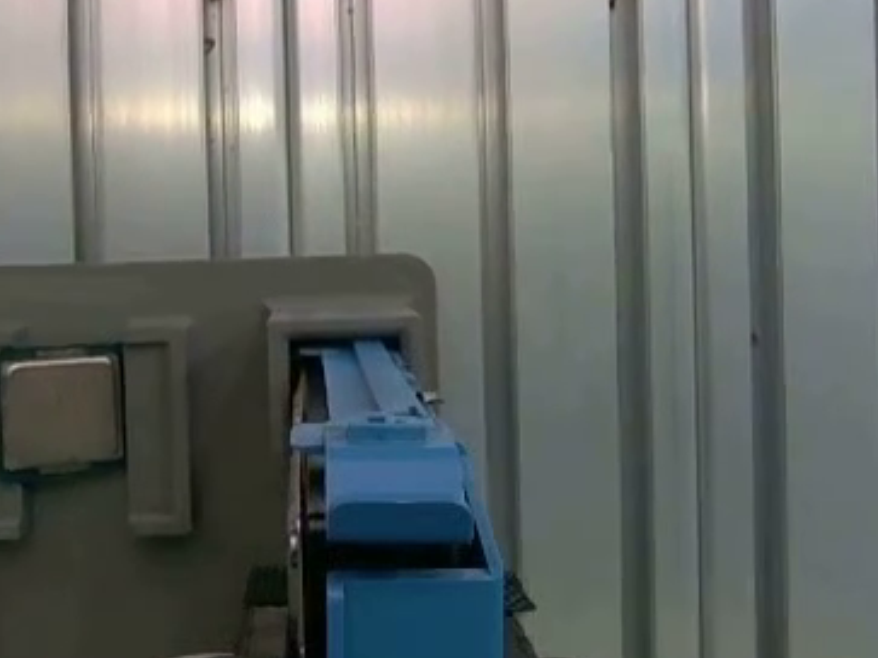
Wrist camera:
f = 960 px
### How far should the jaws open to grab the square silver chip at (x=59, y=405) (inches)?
1.3in

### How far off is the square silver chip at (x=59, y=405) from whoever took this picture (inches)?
10.5in

